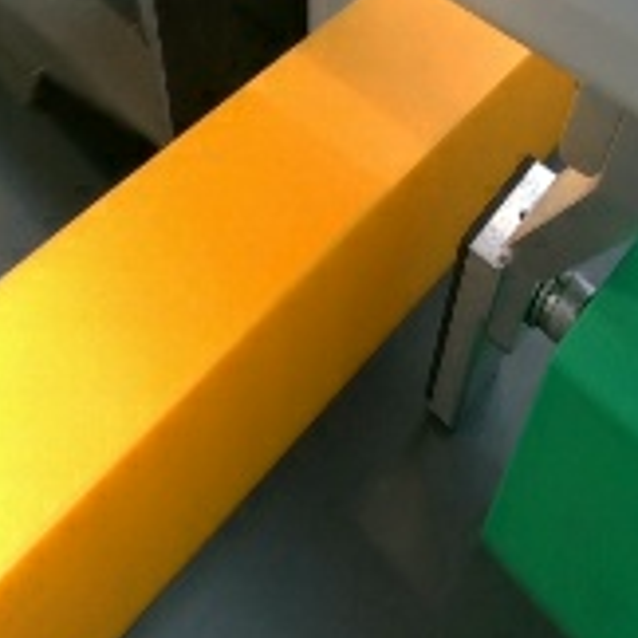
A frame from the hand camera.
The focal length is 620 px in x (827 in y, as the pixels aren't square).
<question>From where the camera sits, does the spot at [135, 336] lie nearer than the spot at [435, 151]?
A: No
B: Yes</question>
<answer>B</answer>
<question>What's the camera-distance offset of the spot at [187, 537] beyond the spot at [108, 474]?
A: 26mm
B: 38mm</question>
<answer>A</answer>
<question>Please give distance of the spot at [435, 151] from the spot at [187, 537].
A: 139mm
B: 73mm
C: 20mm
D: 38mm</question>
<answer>B</answer>
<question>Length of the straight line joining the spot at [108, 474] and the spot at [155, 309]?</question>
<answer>23mm</answer>
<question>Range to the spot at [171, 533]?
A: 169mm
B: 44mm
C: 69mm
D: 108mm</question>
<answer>D</answer>
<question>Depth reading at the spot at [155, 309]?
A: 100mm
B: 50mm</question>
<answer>A</answer>
